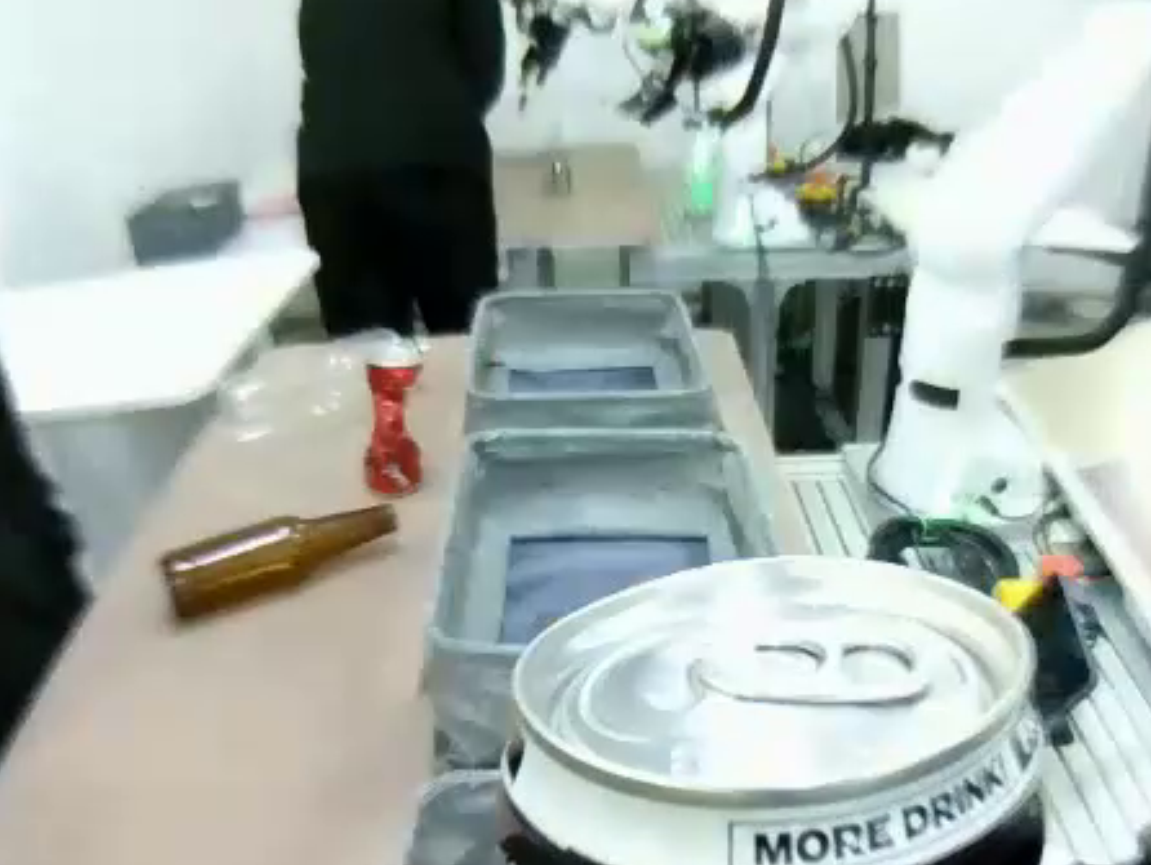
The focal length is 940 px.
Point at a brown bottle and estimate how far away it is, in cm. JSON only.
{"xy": [212, 574], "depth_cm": 65.9}
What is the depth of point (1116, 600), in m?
0.900
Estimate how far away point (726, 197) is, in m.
1.967
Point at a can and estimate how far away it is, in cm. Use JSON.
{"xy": [775, 760], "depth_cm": 9.4}
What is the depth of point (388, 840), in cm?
50.4
